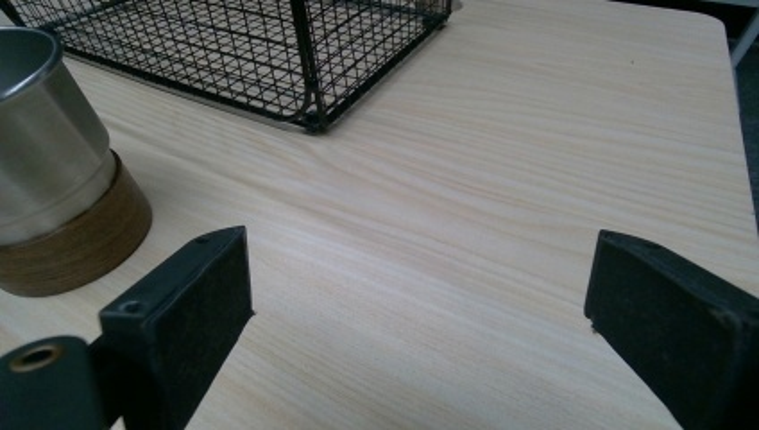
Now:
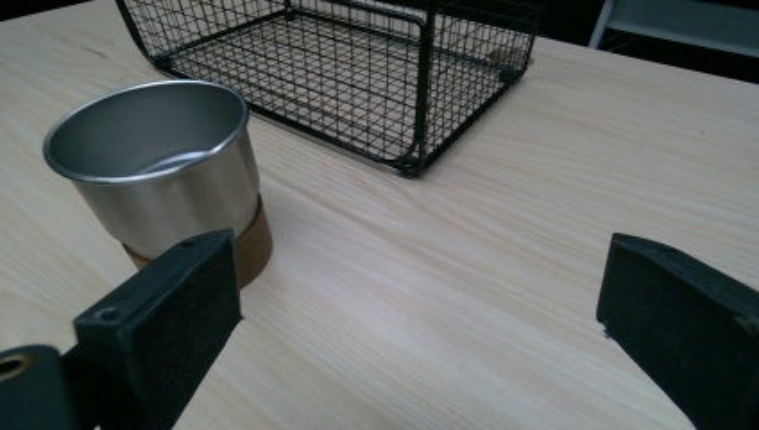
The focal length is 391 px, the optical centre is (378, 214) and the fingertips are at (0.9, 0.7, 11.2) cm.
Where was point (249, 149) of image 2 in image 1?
[75, 96]
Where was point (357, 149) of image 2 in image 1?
[255, 109]
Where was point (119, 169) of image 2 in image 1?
out of view
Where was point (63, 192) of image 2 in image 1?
out of view
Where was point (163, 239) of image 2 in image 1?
out of view
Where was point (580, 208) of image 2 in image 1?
[502, 150]
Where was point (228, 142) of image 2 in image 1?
[29, 81]
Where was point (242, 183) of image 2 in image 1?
[72, 138]
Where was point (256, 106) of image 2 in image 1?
[147, 73]
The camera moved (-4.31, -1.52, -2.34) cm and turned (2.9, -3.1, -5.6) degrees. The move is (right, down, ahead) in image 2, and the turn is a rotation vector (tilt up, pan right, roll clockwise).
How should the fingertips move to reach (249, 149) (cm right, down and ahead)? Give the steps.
In image 1: (75, 96)
Lens distortion: small
Without the rotation = (75, 96) rotated by (-2.9, 3.1, 5.6) degrees = (123, 95)
Shift in x = 123 - 249 = -126 px
Pixels from centre = 123 - 378 = -255 px
Depth = (focal length * move right - pixels from centre * move ahead) / shift = (391 * (-4.31) - (-255) * (-2.34)) / (-126) = (-1685.21 - 596.7) / (-126) = -2281.91 / (-126) = 18.1 cm
Right of the camera = (x - centre x) * depth / focal length = (249 - 378) * 18.1 / 391 = -6.0 cm
Down from the camera = (y - centre y) * depth / focal length = (149 - 214) * 18.1 / 391 = -3.0 cm
Offset = (right, down, depth) - fingertips = (-6.0, -3.0, 18.1) - (0.9, 0.7, 11.2) = (-6.9, -3.7, 6.9) cm
Is that point where the fingertips would close? no
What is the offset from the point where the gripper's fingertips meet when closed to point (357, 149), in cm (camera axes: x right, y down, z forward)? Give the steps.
In image 1: (255, 109)
Lens distortion: small
Without the rotation = (255, 109) rotated by (-2.9, 3.1, 5.6) degrees = (289, 121)
Shift in x = 289 - 357 = -68 px
Pixels from centre = 289 - 378 = -89 px
Depth = (focal length * move right - pixels from centre * move ahead) / shift = (391 * (-4.31) - (-89) * (-2.34)) / (-68) = (-1685.21 - 208.26) / (-68) = -1893.47 / (-68) = 27.8 cm
Right of the camera = (x - centre x) * depth / focal length = (357 - 378) * 27.8 / 391 = -1.5 cm
Down from the camera = (y - centre y) * depth / focal length = (149 - 214) * 27.8 / 391 = -4.6 cm
Offset = (right, down, depth) - fingertips = (-1.5, -4.6, 27.8) - (0.9, 0.7, 11.2) = (-2.4, -5.3, 16.6) cm
Is that point where the fingertips would close? no
